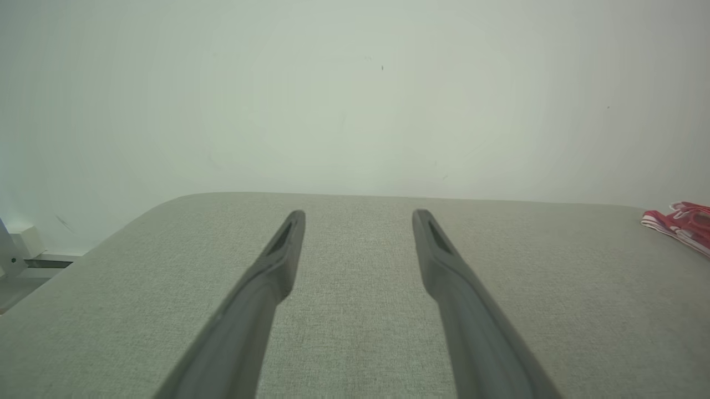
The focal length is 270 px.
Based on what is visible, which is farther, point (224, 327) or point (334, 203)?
point (334, 203)

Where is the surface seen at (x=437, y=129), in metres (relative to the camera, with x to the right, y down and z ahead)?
(0.199, -0.199, 0.657)

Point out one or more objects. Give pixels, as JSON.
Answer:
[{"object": "white fitting", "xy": [22, 243]}]

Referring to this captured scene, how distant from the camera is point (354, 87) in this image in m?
0.613

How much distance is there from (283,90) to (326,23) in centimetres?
16.8

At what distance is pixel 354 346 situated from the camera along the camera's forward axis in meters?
0.237

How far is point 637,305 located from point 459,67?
544 mm

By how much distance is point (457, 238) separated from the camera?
0.388 meters

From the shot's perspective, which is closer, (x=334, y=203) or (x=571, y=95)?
(x=334, y=203)

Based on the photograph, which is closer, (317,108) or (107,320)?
(107,320)

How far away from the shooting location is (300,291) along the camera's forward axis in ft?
0.943

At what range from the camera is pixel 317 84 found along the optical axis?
610 mm

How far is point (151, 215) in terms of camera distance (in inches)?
17.82

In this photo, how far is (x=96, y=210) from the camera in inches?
28.63

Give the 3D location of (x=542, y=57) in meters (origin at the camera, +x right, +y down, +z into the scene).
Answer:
(0.426, -0.351, 0.593)

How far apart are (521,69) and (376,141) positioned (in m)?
0.369

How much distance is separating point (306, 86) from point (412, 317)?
0.551 metres

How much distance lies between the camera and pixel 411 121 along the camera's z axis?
25.49 inches
